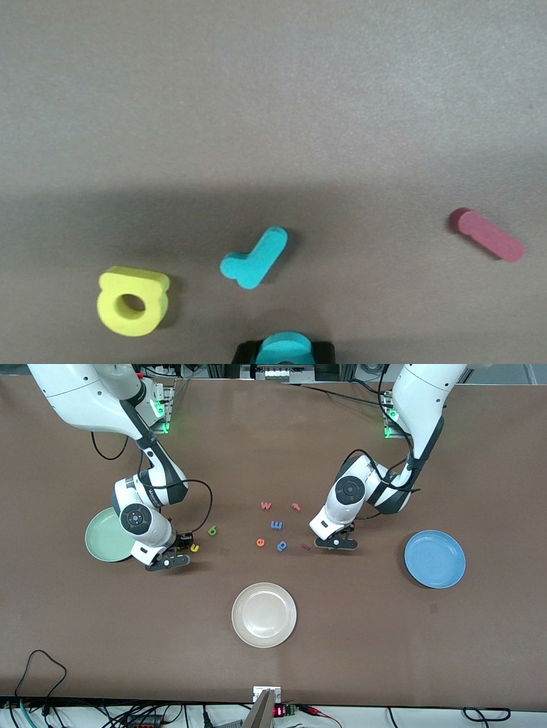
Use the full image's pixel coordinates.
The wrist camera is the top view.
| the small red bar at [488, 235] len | 3.0 cm |
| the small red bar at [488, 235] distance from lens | 14.2 cm |
